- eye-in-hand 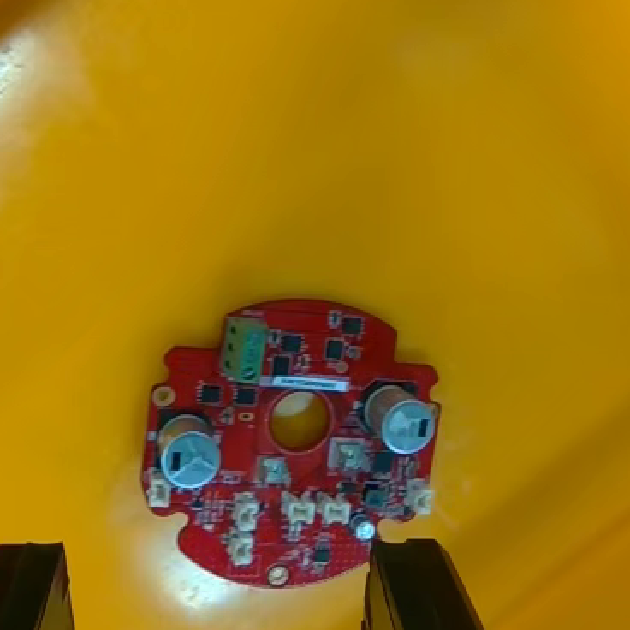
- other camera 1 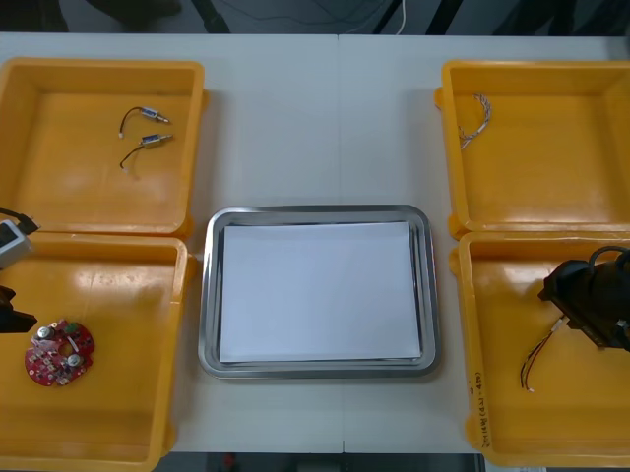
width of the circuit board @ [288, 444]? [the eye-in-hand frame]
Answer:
9.1 centimetres
